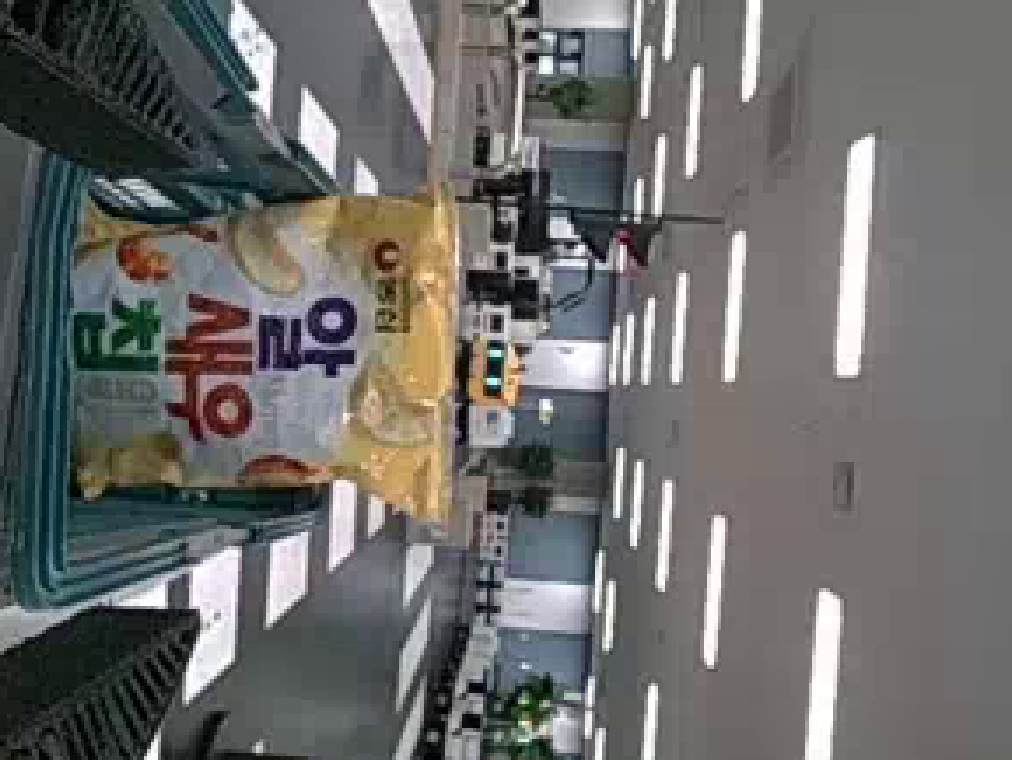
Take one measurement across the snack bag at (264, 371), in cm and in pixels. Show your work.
True size ≈ 14.9 cm
Edge pixels: (264, 211), (264, 485)
Size in pixels = 485 − 211 = 274 px
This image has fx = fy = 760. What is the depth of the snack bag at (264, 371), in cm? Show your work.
Distance from the camera = focal length × true size ÷ size in pixels = 760 × 14.9 ÷ 274 = 41.3 cm
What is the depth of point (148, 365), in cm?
40.2
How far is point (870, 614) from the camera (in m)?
3.580
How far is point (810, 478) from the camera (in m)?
4.479
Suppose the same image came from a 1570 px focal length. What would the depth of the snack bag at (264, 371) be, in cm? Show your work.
Distance from the camera = focal length × true size ÷ size in pixels = 1570 × 14.9 ÷ 274 = 85.4 cm
